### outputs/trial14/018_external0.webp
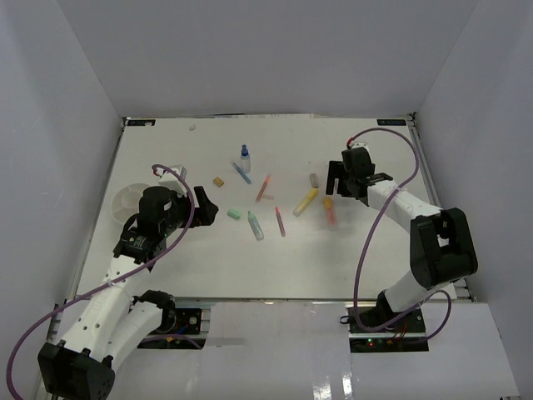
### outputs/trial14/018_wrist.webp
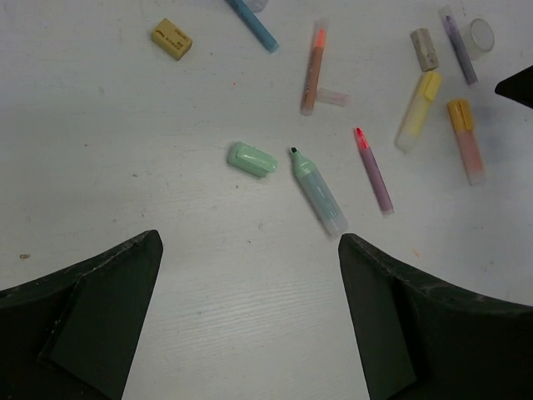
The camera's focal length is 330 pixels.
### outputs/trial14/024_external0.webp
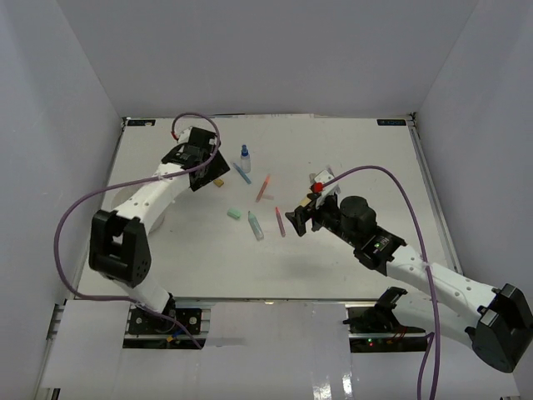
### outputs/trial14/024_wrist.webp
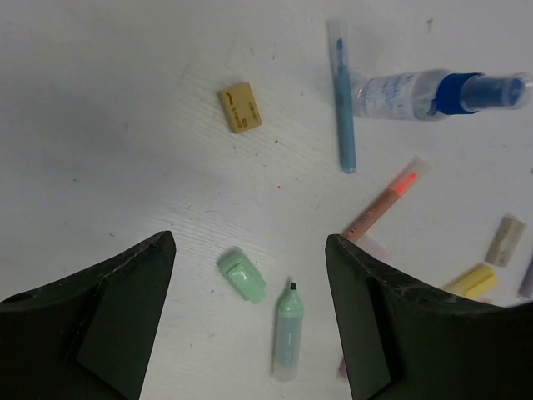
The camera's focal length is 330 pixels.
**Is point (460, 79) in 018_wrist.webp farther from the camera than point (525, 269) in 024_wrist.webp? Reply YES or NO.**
YES

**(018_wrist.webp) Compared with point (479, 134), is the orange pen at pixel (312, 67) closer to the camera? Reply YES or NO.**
YES

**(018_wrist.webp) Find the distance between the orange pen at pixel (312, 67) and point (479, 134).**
10.7 inches

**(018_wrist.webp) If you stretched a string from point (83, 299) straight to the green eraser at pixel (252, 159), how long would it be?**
9.5 inches

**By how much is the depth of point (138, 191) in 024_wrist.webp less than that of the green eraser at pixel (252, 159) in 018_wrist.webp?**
2.8 inches

